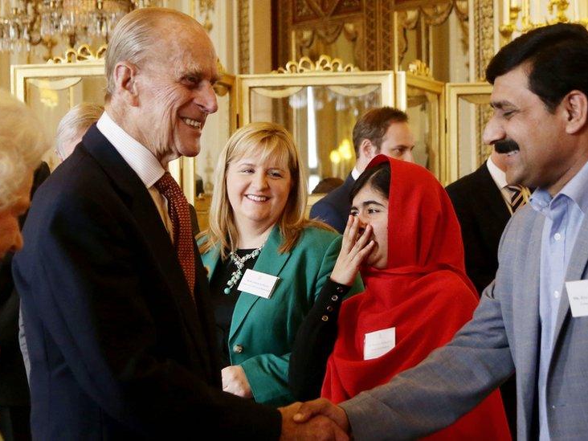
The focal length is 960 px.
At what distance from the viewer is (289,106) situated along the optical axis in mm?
7378

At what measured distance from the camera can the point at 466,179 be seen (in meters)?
4.38

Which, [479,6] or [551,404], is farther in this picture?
[479,6]

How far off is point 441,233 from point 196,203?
15.3 feet

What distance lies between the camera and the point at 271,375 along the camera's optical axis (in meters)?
3.20

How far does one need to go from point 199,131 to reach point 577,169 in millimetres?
914

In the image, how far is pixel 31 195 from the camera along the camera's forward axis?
12.7 feet

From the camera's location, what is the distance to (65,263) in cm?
190

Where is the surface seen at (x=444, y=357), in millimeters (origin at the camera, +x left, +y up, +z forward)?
(-412, -376, 2605)

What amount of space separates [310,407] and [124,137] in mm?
846

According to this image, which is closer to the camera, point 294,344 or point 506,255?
point 506,255

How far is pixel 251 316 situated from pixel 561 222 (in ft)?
4.40

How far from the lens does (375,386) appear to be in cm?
295

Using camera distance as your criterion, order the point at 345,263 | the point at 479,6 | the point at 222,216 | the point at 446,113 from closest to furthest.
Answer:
the point at 345,263 < the point at 222,216 < the point at 446,113 < the point at 479,6

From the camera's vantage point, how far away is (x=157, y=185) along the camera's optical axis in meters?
2.29

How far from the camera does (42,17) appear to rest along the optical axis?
9378mm

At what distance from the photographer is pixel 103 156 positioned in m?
2.17

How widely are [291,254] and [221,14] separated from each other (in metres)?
7.82

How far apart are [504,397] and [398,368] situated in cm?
101

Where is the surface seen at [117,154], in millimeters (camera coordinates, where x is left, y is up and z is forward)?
(401, 150, 2185)

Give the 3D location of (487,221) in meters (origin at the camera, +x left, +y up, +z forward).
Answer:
(-0.86, 0.00, 4.20)

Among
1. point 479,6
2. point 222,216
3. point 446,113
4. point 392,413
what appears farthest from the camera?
point 479,6
